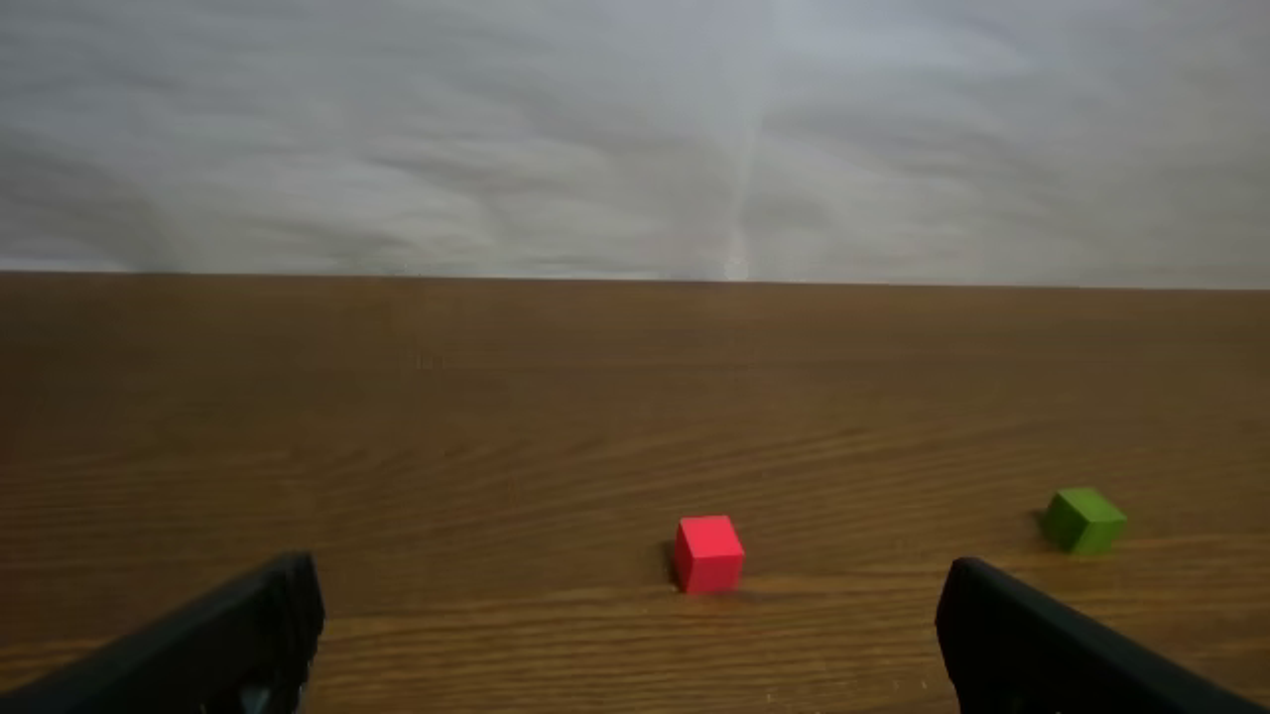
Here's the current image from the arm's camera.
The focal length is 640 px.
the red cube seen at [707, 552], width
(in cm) 3.5
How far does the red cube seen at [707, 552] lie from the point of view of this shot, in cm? 31.0
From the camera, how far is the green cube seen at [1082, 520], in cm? 36.0
